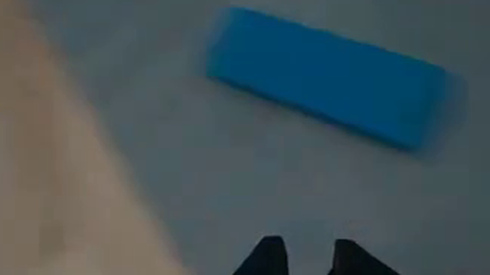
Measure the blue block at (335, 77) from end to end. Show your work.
Real span: about 9.4 cm
Edges: (219, 36), (436, 113)
Apparent span = sqrt((436 - 219)^2 + (113 - 36)^2) = 230 px
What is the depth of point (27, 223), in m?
0.230
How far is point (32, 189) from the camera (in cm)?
23.3
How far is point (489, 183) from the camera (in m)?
0.161
